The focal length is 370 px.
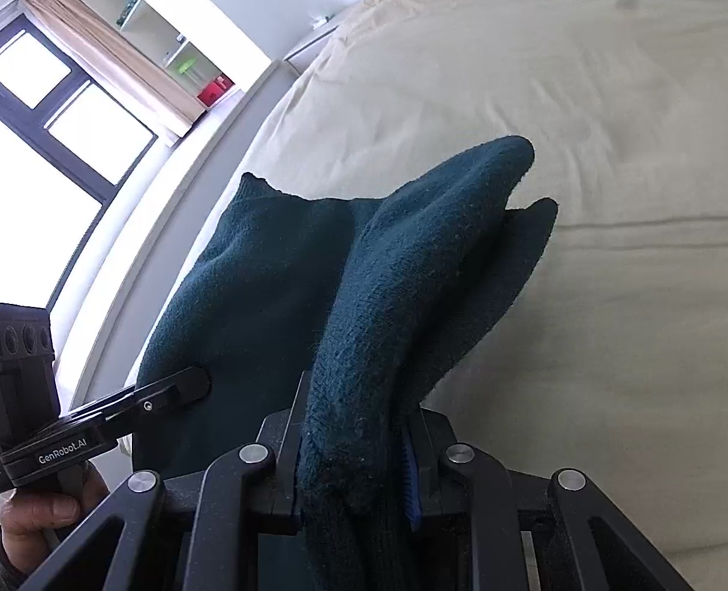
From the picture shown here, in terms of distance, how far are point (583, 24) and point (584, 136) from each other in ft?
0.803

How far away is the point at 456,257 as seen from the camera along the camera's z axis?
0.105 meters

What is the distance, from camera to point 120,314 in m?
1.177

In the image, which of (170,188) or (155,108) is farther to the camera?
(155,108)

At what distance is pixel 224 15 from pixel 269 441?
237.4 cm

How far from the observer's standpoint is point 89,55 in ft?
5.248

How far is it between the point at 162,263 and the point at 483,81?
1.321 m

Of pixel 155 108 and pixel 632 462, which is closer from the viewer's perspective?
pixel 632 462

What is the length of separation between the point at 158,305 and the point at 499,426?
139.7 cm

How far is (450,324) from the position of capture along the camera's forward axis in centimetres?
10.8

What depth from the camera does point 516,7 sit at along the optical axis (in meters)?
0.427

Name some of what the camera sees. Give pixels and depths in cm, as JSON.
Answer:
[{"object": "sweater", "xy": [400, 288], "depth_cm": 10.0}]

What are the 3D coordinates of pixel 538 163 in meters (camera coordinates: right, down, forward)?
(0.140, -0.105, 0.261)

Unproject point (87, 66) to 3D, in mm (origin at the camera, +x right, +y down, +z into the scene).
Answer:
(-1921, -1590, 1661)

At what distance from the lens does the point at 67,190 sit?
1.834 metres

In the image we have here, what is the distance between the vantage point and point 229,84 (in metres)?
2.192

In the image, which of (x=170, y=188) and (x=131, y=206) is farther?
(x=131, y=206)

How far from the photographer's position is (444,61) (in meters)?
0.442
